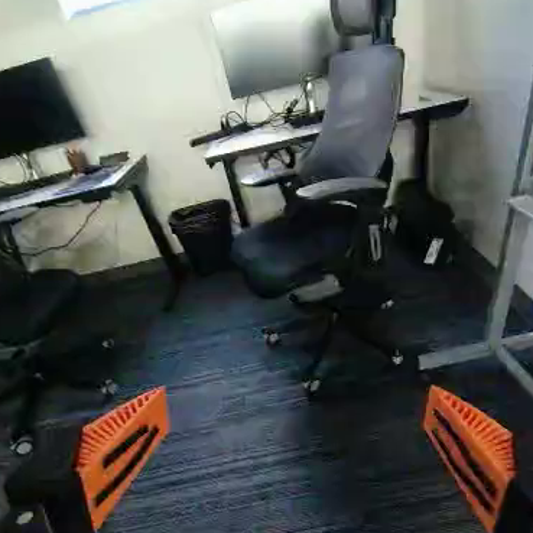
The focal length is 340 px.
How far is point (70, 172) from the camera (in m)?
1.979
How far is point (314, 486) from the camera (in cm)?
107.7
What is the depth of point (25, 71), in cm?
159.0
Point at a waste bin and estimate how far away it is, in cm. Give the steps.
Pixel: (200, 224)
Edges: (197, 204), (214, 271)
Apparent size = √((214 − 197)² + (271 − 204)²) = 69 px
True size ≈ 43.4 cm
Depth = focal length × true size / apparent size = 340 × 43.4 / 69 = 213.9 cm
